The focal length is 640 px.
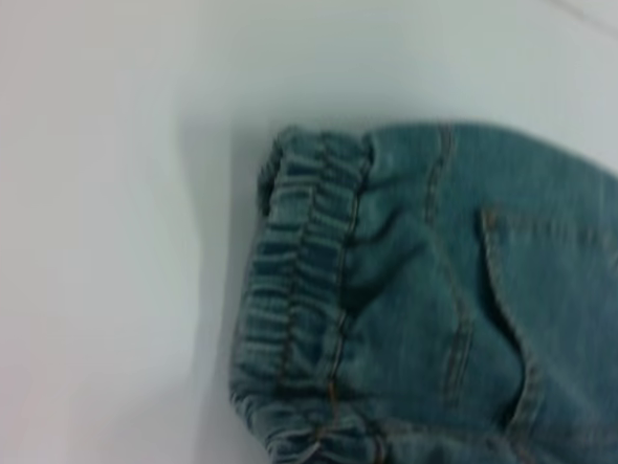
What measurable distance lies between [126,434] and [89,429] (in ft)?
0.04

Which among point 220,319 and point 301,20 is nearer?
point 220,319

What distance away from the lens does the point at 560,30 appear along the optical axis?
449 millimetres

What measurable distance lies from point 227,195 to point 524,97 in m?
0.23

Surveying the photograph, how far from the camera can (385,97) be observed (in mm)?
335

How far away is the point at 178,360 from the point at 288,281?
51mm

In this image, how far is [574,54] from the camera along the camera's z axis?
1.478ft

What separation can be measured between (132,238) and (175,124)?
0.05 m

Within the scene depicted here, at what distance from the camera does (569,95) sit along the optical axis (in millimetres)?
434

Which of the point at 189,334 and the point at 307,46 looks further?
the point at 307,46

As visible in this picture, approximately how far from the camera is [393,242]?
27.4 centimetres

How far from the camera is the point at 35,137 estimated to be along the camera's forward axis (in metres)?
0.23

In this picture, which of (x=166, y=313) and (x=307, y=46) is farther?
(x=307, y=46)

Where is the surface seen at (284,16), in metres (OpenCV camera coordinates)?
(-0.012, -0.105, 0.311)

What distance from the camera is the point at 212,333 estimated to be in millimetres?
243

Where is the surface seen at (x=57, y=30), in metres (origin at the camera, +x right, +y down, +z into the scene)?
(-0.095, -0.076, 0.244)

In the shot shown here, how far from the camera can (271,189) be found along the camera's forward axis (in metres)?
0.27

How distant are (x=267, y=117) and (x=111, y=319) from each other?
0.12 m

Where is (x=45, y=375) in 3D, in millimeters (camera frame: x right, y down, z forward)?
(-85, 47, 208)

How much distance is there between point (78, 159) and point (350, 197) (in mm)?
108

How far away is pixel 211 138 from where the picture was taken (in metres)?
0.27
